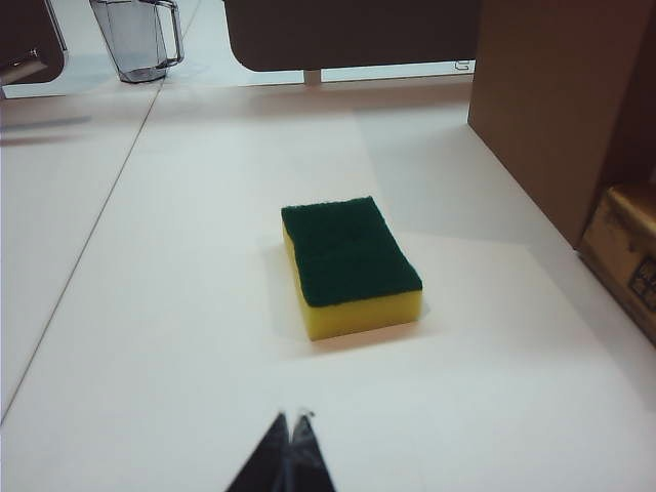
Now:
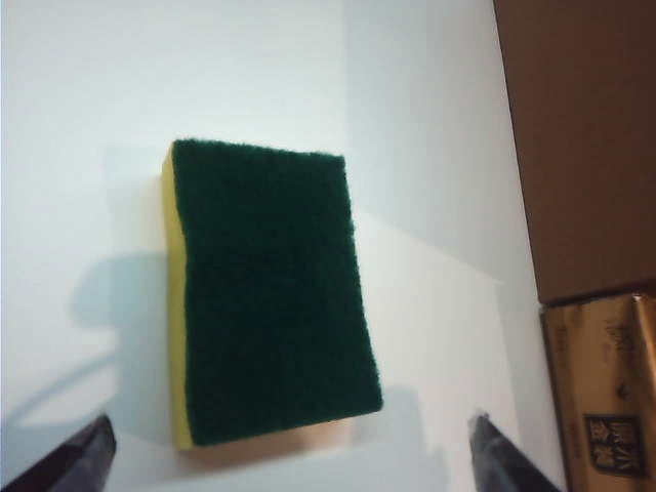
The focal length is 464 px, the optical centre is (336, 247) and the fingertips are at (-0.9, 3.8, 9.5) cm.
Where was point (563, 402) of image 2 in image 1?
[614, 291]
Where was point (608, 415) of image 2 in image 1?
[635, 268]
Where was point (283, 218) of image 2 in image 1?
[340, 224]
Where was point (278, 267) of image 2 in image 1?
[342, 241]
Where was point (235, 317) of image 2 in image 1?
[322, 261]
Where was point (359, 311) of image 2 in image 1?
[396, 249]
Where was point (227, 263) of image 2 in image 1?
[315, 244]
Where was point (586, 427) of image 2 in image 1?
[633, 291]
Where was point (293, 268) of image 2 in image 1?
[352, 240]
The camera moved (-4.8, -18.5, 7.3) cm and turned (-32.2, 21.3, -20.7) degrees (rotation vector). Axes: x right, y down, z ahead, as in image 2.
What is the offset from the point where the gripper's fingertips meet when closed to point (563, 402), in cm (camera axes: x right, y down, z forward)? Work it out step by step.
In image 1: (614, 291)
Lens distortion: small
With the camera's turn undone = (614, 291) rotated by (32.2, -21.3, 20.7) degrees = (439, 92)
Disparity in y = 92 - 402 = -310 px
Pixels from centre = 92 - 247 = -155 px
Depth = (focal length × move down - pixels from centre × move ahead) / disparity = (464 × (-18.5) - (-155) × 7.3) / (-310) = (-8584 - (-1131.5)) / (-310) = -7452.5 / (-310) = 24.0 cm
Right of the camera = (x - centre x) × depth / focal length = (563 - 336) × 24.0 / 464 = 11.7 cm
Down from the camera = (y - centre y) × depth / focal length = (402 - 247) × 24.0 / 464 = 8.0 cm
From the fingertips = (right, down, depth) - fingertips = (11.7, 8.0, 24.0) - (-0.9, 3.8, 9.5) = (12.6, 4.2, 14.5) cm
Between the fingers? no
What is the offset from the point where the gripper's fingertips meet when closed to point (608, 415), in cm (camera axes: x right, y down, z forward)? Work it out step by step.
In image 1: (635, 268)
Lens distortion: small
With the camera's turn undone = (635, 268) rotated by (32.2, -21.3, 20.7) degrees = (466, 80)
Disparity in y = 80 - 415 = -335 px
Pixels from centre = 80 - 247 = -167 px
Depth = (focal length × move down - pixels from centre × move ahead) / disparity = (464 × (-18.5) - (-167) × 7.3) / (-335) = (-8584 - (-1219.1)) / (-335) = -7364.9 / (-335) = 22.0 cm
Right of the camera = (x - centre x) × depth / focal length = (608 - 336) × 22.0 / 464 = 12.9 cm
Down from the camera = (y - centre y) × depth / focal length = (415 - 247) × 22.0 / 464 = 8.0 cm
From the fingertips = (right, down, depth) - fingertips = (12.9, 8.0, 22.0) - (-0.9, 3.8, 9.5) = (13.8, 4.2, 12.5) cm
Between the fingers? no
